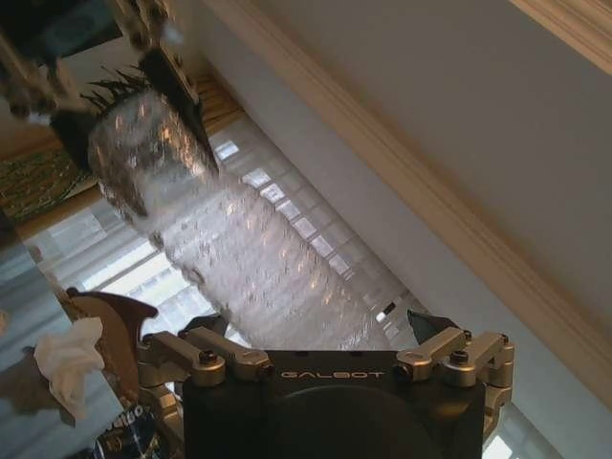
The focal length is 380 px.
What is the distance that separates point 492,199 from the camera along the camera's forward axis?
1918 millimetres

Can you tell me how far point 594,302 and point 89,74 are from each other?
3299mm

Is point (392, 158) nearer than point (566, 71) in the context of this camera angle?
No

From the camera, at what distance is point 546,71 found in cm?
137.8

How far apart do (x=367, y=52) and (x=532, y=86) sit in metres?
0.890

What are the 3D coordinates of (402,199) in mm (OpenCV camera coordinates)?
(546, -180, 2045)

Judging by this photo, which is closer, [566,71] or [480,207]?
[566,71]

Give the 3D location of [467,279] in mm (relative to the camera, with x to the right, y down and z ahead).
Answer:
(880, 254, 1989)

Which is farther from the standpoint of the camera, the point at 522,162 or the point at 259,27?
the point at 259,27

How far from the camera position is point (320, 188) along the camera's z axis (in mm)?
2806

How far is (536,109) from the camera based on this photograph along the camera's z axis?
1.485 metres

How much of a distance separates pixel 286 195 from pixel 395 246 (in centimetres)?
100.0

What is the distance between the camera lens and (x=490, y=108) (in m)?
1.641

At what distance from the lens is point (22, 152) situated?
262.9 centimetres

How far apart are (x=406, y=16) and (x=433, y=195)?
90.5 centimetres

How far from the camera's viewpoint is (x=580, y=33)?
1315 millimetres

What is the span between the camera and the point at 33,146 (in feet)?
8.728

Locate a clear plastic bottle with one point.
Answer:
(239,249)
